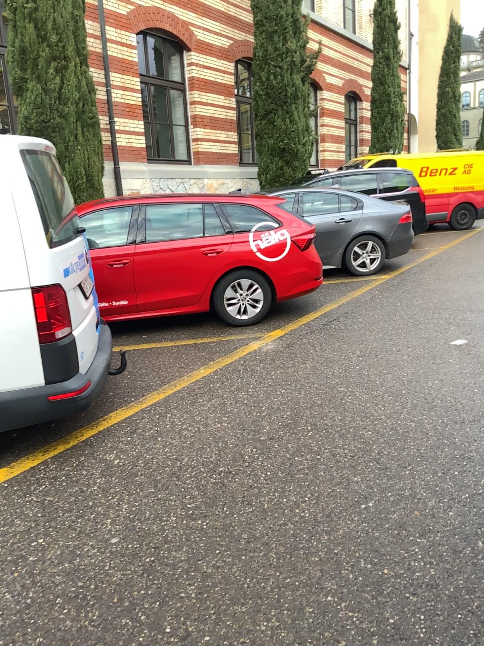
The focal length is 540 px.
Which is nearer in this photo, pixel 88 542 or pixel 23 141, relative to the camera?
pixel 88 542

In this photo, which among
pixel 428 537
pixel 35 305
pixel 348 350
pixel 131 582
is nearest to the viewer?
pixel 131 582

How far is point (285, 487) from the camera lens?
2758 millimetres

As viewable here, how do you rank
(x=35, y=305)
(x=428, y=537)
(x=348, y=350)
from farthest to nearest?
(x=348, y=350), (x=35, y=305), (x=428, y=537)

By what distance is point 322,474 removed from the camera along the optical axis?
2.85 m

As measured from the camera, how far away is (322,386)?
4.08 m

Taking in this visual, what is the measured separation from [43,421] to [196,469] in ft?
4.20

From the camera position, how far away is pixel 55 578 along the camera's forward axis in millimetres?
2215

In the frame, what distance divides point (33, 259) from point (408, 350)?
10.6ft

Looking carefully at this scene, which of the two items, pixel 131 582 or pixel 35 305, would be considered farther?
pixel 35 305

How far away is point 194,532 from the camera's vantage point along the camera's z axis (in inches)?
96.0

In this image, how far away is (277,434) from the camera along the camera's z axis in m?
3.34

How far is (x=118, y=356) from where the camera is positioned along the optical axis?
4.98 m

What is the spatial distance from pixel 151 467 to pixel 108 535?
0.60m

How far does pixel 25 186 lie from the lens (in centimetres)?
291

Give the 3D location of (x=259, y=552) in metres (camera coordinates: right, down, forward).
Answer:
(0.08, 1.01, 2.28)

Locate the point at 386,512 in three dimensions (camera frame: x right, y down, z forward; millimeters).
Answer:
(678, 918, 2506)

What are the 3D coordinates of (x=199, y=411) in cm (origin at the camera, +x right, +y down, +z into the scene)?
(-29, 67, 374)

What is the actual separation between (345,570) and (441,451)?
1.14 m

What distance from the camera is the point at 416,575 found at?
2107mm

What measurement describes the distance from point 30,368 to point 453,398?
2.75m

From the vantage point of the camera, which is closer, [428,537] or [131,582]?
[131,582]

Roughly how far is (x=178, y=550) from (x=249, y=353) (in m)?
2.69
